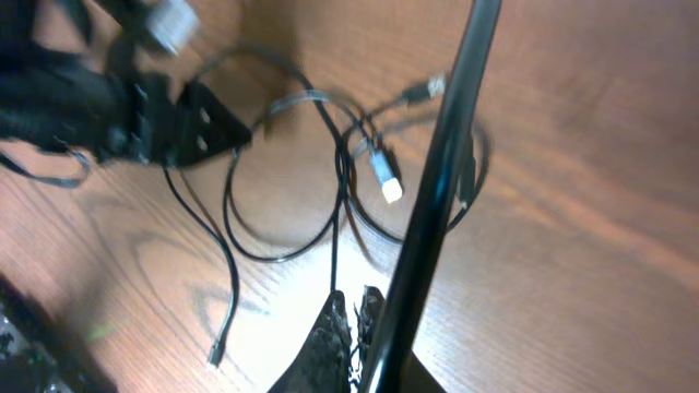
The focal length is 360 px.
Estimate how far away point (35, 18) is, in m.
0.184
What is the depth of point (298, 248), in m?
0.323
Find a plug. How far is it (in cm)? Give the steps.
Position in the image: (391, 189)
Endpoints: (376, 149), (397, 200)
Size in pixels = √((397 - 376)² + (200 - 149)²) = 55 px
Real size ≈ 4.6 cm
Depth = focal length × real size / size in pixels = 360 × 4.6 / 55 = 30.1 cm
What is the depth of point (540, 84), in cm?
25.7
